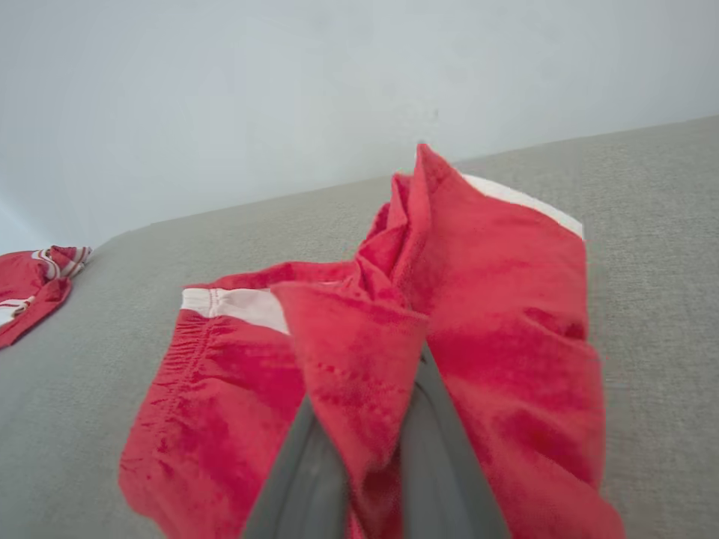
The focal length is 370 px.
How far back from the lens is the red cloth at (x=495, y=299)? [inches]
Estimated at 5.5 inches.
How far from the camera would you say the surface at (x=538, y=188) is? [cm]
The depth is 26.3 centimetres.
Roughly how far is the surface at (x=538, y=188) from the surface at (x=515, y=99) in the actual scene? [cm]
24.6 centimetres or so.
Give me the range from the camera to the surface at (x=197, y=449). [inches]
About 5.9 inches.
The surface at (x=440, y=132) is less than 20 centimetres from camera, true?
no
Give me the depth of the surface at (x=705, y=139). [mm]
I'd say 241 millimetres.
